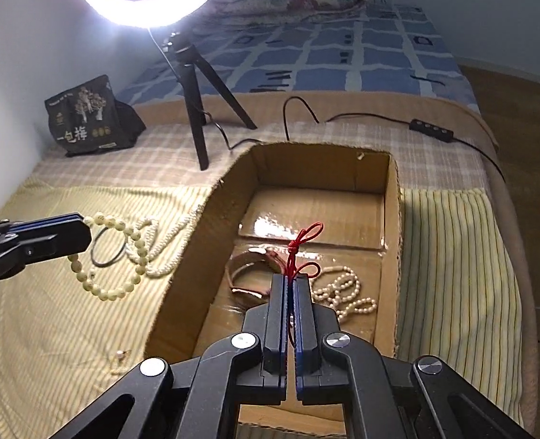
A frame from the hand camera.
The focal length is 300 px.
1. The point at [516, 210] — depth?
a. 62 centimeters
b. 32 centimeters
a
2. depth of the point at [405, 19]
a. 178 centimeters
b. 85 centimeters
b
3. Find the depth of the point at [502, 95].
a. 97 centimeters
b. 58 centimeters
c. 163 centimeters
a
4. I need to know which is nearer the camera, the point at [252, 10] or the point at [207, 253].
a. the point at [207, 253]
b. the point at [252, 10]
a
